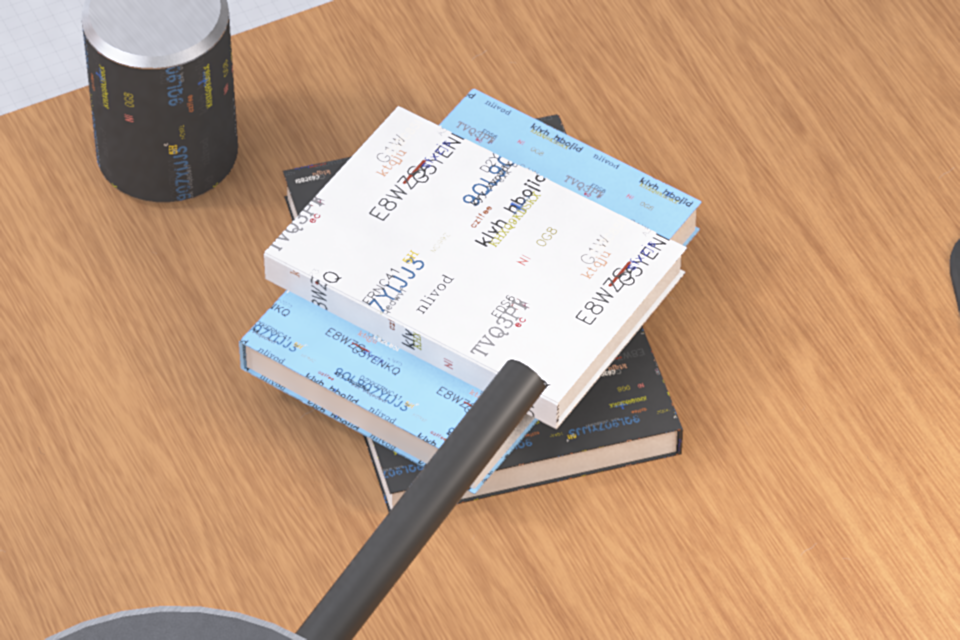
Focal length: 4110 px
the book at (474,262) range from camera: 2.0 m
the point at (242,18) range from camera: 3.2 m
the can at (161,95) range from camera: 2.1 m
